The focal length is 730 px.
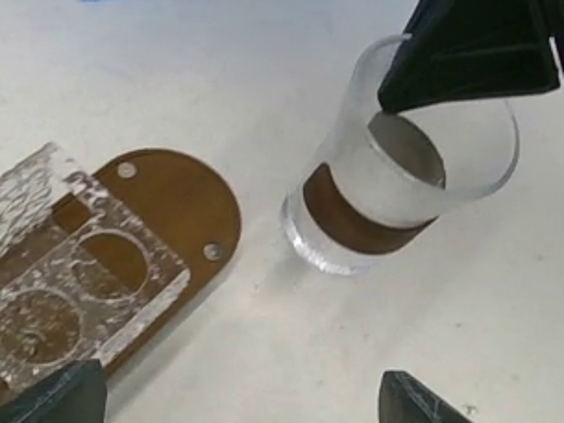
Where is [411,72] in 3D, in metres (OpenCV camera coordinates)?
(0.057, -0.060, 0.331)

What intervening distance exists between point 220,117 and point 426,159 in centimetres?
22.8

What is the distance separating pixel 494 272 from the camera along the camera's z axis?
1.794ft

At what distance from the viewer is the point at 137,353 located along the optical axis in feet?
1.43

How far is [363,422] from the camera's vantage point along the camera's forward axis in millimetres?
454

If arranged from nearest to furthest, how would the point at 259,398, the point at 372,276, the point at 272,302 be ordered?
1. the point at 259,398
2. the point at 272,302
3. the point at 372,276

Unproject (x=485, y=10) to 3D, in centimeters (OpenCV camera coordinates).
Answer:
(8.0, -7.9, 30.1)

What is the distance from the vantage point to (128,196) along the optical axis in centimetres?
46.1

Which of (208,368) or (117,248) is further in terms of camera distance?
(208,368)

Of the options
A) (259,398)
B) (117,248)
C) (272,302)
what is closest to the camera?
(117,248)

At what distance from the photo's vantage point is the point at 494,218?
1.886 ft

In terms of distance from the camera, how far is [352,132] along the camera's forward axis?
0.33m

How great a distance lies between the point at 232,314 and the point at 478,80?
22.1 centimetres

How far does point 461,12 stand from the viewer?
30.4cm

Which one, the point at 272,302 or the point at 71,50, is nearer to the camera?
the point at 272,302

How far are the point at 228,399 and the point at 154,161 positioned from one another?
0.531 ft

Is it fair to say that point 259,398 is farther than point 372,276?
No

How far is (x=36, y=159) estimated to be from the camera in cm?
36.2

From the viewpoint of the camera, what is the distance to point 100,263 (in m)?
0.34

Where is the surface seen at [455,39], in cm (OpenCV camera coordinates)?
(7.2, -7.1, 31.4)

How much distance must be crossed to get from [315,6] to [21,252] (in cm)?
39.0

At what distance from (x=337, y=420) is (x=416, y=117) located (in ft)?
0.66

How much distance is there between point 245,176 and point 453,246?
0.17 meters
